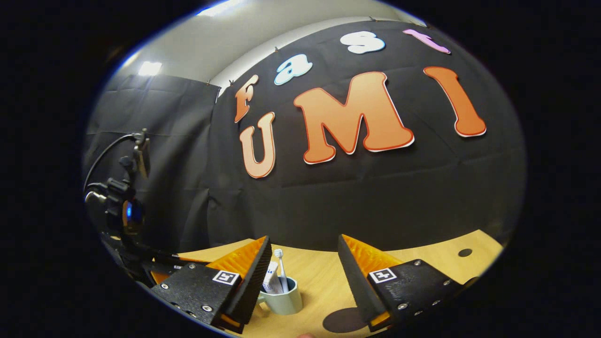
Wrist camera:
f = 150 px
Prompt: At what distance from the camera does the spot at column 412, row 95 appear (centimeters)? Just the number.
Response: 30.1

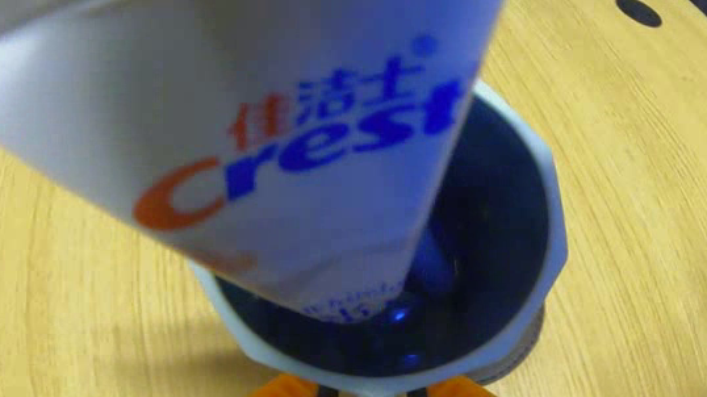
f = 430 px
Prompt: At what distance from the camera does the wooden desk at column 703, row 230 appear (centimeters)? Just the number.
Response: 20.1

